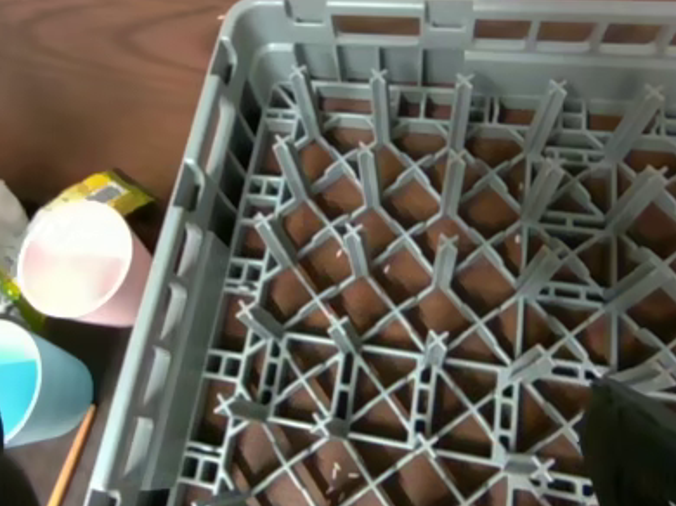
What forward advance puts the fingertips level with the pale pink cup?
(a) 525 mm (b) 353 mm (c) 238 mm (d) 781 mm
c
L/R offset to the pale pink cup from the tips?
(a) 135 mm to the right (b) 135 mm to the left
b
